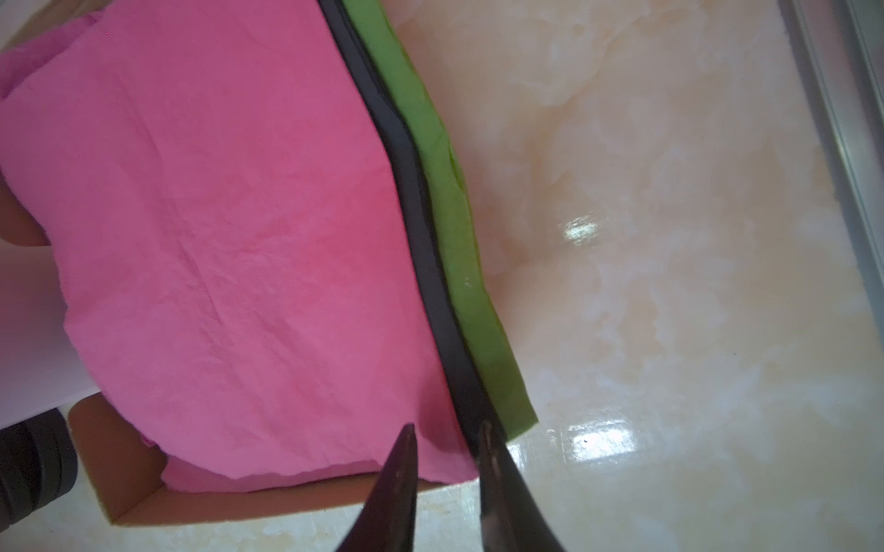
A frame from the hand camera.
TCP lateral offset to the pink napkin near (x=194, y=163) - left by 9.6 centimeters
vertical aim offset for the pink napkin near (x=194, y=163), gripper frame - up by 6.8 centimeters
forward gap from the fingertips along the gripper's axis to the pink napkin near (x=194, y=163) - 5.8 centimeters
